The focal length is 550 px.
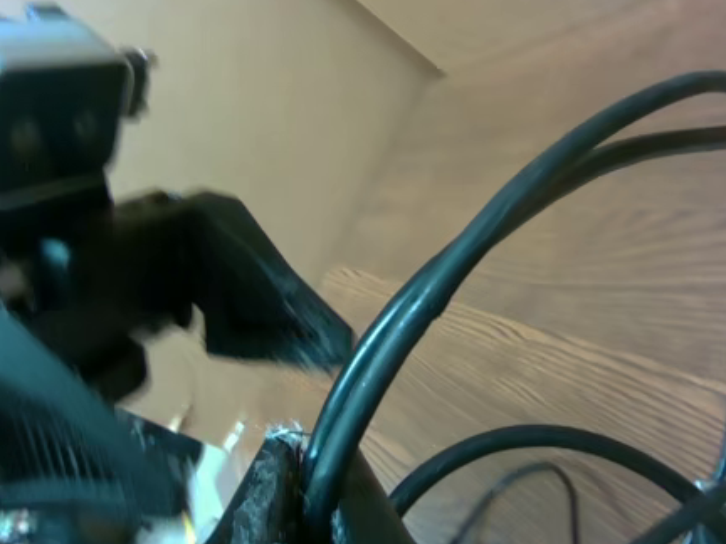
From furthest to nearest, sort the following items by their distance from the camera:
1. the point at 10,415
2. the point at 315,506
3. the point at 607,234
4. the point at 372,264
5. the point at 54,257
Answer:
the point at 372,264
the point at 607,234
the point at 54,257
the point at 10,415
the point at 315,506

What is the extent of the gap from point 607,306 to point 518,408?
110 mm

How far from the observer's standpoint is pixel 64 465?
0.14 m

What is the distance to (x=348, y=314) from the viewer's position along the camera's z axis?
0.80 metres

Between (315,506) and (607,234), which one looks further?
(607,234)

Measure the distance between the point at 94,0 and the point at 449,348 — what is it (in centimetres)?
72.9

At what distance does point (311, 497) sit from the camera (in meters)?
0.07

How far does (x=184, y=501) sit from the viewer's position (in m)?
0.12

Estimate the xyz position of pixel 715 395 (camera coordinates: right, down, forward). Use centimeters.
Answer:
(21.7, 7.6, 35.2)

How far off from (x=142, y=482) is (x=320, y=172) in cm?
85.5

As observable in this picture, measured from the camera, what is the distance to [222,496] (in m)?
0.85

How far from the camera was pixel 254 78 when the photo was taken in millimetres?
888

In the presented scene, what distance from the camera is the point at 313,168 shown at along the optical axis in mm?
942

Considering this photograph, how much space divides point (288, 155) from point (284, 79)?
0.13 meters

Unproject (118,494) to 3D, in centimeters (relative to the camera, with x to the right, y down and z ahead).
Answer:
(-5.9, 5.4, 12.8)

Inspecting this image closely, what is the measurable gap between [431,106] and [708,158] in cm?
55.6

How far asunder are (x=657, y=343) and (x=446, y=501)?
0.22 meters

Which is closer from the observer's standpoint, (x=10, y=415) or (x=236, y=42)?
(x=10, y=415)

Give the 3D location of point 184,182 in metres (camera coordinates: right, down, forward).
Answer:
(-0.290, -0.145, 0.860)

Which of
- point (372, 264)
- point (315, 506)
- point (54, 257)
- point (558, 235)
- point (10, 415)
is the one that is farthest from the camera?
point (372, 264)

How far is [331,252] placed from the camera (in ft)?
3.17

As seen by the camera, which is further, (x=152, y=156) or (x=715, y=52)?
(x=152, y=156)

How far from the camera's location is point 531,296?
0.52 metres
